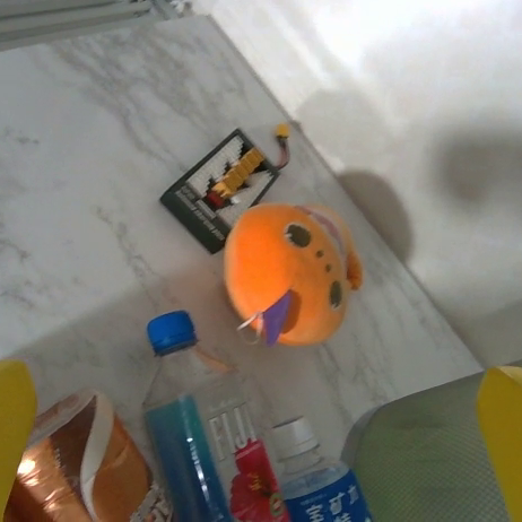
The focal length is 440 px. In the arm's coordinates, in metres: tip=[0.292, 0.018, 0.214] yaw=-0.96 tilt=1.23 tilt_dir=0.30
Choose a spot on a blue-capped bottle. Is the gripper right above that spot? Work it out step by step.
Blue-capped bottle: pixel (186, 420)
Spot straight below the gripper: (30, 462)
Error right in the picture: about 0.082 m
Error up in the picture: about 0.032 m
Picture right, in the arm's axes = (cos(yaw), sin(yaw)) = (cos(-0.96), sin(-0.96)) = (0.574, -0.819)
Picture up, in the arm's axes = (-sin(yaw), cos(yaw)) = (0.819, 0.574)
Move = error right * picture right + error up * picture up = 0.082 * (0.574, -0.819) + 0.032 * (0.819, 0.574) = (0.073, -0.049) m
Goal = tip + move = (0.292, 0.018) + (0.073, -0.049) = (0.365, -0.031) m
Length of the move = sqrt(0.073^2 + (-0.049)^2) = 0.088 m
Lined up (within 0.02 m)? 0.088 >= 0.02, so no
